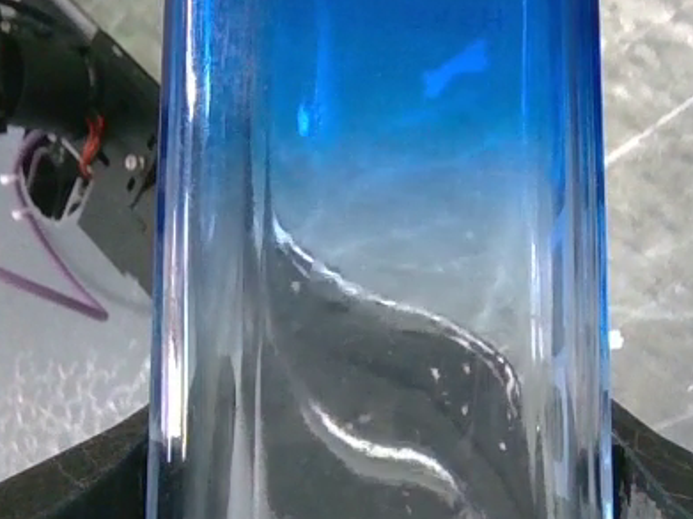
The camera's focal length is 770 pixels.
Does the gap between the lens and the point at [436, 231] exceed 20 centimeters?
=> no
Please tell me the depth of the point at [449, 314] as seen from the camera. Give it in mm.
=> 95 millimeters
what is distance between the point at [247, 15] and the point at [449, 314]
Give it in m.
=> 0.047 meters
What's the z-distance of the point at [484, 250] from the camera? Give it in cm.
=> 9.6 centimeters
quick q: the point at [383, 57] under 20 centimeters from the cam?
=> yes
